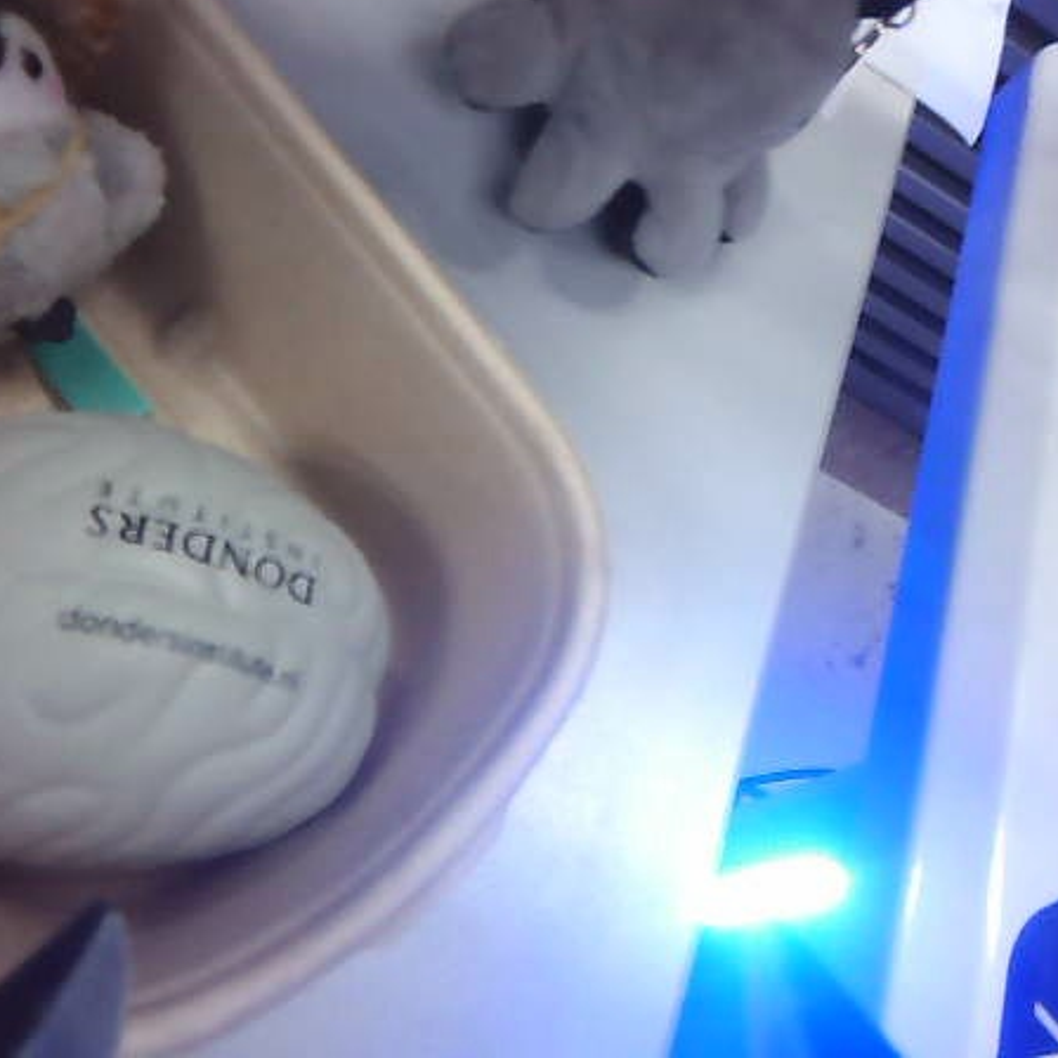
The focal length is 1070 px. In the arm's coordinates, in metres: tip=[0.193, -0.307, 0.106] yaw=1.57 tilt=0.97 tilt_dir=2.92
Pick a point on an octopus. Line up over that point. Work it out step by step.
Octopus: pixel (669, 67)
Where the gripper would land: (355, 939)
Error right in the image ≈ 0.045 m
Error up in the image ≈ 0.155 m
Image right, in the arm's axes = (cos(yaw), sin(yaw)) = (cos(1.57), sin(1.57)) = (0.001, 1.000)
Image up, in the arm's axes = (-sin(yaw), cos(yaw)) = (-1.000, 0.001)
Move = error right · image right + error up · image up = 0.045 · (0.001, 1.000) + 0.155 · (-1.000, 0.001) = (-0.155, 0.045) m
Target = tip + move = (0.193, -0.307) + (-0.155, 0.045) = (0.038, -0.262) m
Length of the move = √((-0.155)² + 0.045²) = 0.161 m
Lined up before moving (within 0.02 m)? 0.161 ≥ 0.02, so no
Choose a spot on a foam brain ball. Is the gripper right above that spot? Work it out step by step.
Foam brain ball: pixel (102, 622)
Where the gripper would land: (355, 939)
Error right in the image ≈ -0.035 m
Error up in the image ≈ 0.033 m
Image right, in the arm's axes = (cos(yaw), sin(yaw)) = (cos(1.57), sin(1.57)) = (0.001, 1.000)
Image up, in the arm's axes = (-sin(yaw), cos(yaw)) = (-1.000, 0.001)
Move = error right · image right + error up · image up = -0.035 · (0.001, 1.000) + 0.033 · (-1.000, 0.001) = (-0.033, -0.035) m
Target = tip + move = (0.193, -0.307) + (-0.033, -0.035) = (0.160, -0.342) m
Length of the move = √((-0.033)² + (-0.035)²) = 0.048 m
Lined up (within 0.02 m)? 0.048 ≥ 0.02, so no
